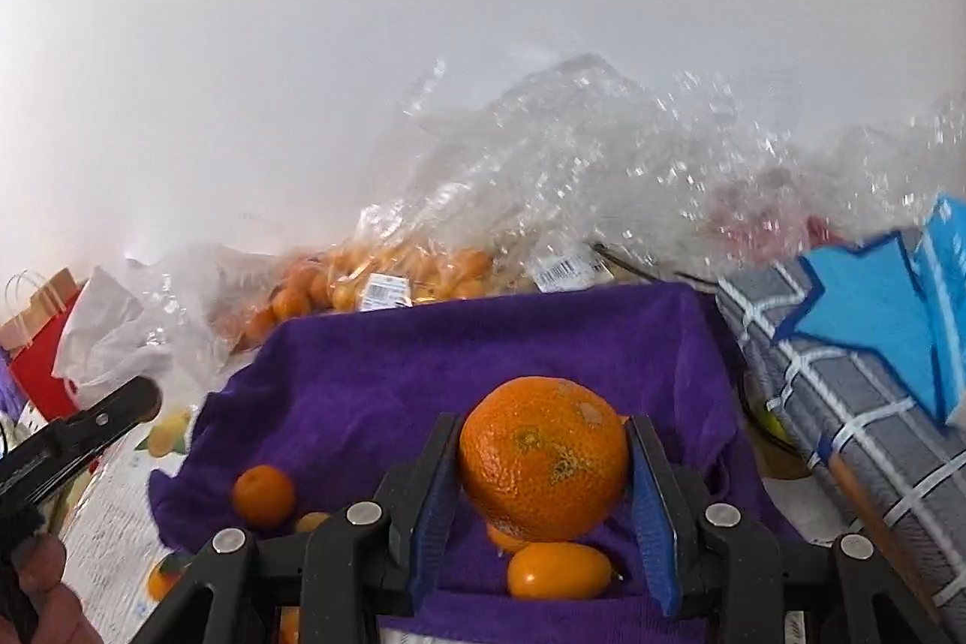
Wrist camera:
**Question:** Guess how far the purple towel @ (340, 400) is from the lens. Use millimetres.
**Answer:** I'd say 310 mm.

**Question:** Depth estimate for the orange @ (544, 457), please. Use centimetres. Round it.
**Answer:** The orange @ (544, 457) sits about 10 cm away.

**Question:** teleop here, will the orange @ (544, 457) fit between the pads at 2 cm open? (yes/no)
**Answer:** no

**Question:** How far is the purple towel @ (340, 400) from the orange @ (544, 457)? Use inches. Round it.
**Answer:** 10 in or so.

